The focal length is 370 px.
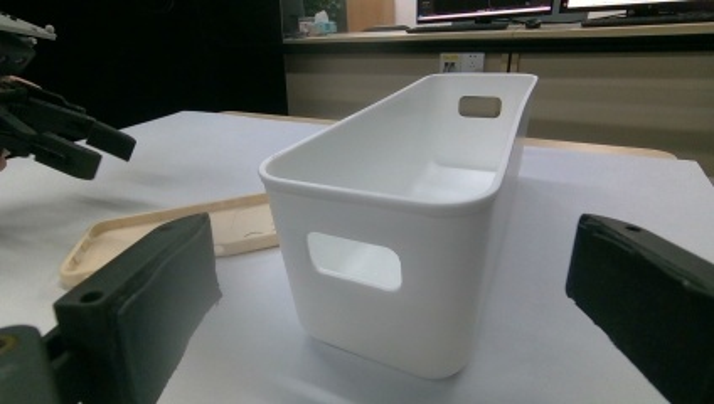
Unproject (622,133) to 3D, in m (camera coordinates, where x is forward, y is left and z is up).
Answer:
(1.317, -0.964, 0.245)

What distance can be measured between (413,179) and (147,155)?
0.374 metres

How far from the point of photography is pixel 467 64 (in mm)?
1430

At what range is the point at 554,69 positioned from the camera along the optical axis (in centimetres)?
132.8

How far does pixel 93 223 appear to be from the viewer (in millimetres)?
306

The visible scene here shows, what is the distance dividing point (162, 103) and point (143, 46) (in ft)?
0.755

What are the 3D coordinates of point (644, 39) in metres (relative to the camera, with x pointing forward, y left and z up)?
(0.920, -0.728, 0.410)

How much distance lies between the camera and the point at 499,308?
21.2 centimetres

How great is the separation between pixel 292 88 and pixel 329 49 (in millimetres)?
535

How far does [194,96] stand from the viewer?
1631 mm

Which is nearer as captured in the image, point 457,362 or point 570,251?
point 457,362

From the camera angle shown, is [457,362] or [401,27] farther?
[401,27]

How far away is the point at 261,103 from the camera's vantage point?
62.16 inches

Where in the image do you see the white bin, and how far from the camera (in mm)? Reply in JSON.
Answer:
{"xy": [396, 228], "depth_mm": 125}

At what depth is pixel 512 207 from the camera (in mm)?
312

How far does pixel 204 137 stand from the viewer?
0.559 meters

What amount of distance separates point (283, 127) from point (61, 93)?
1.166 meters

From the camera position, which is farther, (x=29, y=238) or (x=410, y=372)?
(x=29, y=238)
